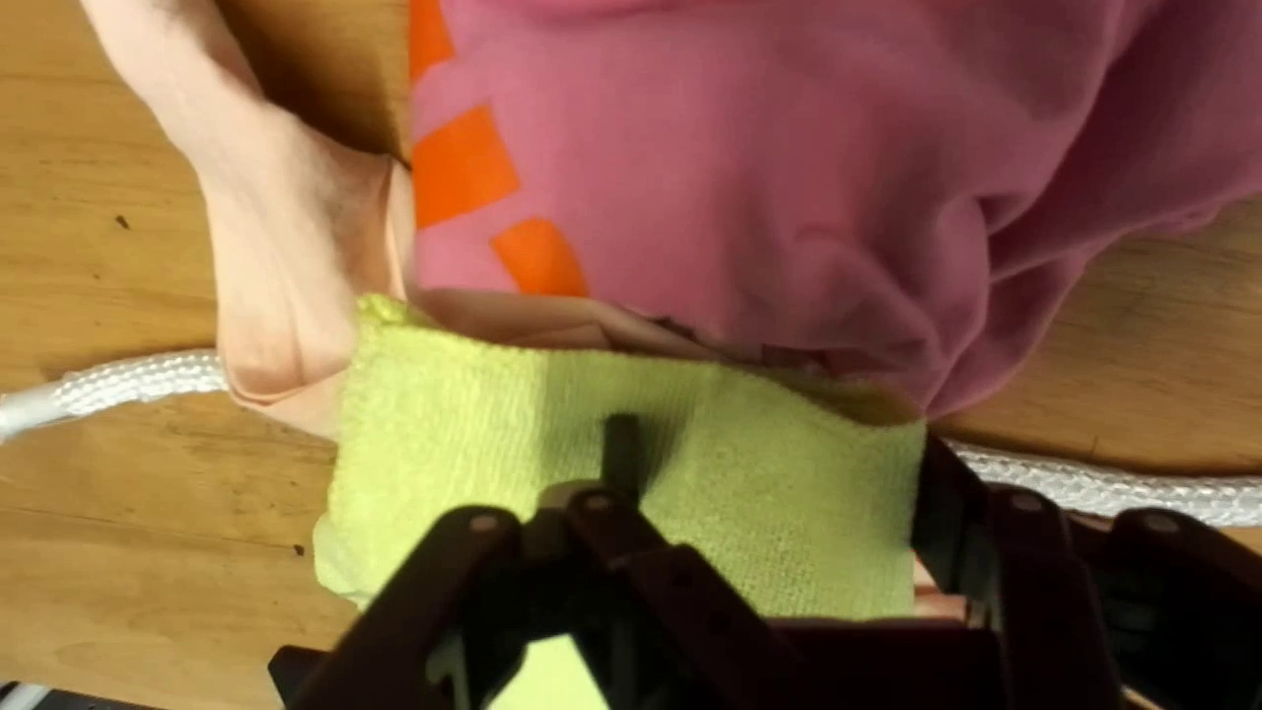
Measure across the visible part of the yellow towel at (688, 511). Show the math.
Actual span ≈ 13.1 cm
Edge pixels: (341, 445), (910, 554)
Span in the image = √((910 - 341)² + (554 - 445)²) = 579 px
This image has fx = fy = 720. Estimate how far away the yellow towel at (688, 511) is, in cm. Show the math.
Depth = focal length × actual span / span in the image = 720 × 13.1 / 579 = 16.3 cm
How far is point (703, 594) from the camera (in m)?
0.092
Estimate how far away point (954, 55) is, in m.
0.115
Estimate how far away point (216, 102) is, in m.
0.156
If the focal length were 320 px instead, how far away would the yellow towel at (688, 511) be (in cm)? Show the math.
Depth = focal length × actual span / span in the image = 320 × 13.1 / 579 = 7.2 cm
